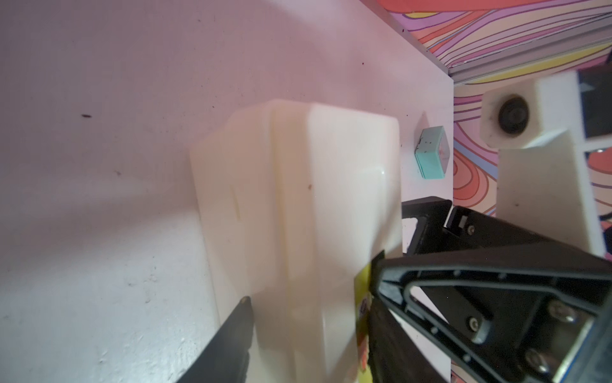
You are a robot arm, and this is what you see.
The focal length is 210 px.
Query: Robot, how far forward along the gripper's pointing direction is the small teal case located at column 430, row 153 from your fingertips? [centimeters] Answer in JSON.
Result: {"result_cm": 25}
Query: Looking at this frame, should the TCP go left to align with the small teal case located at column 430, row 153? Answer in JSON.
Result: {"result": false}
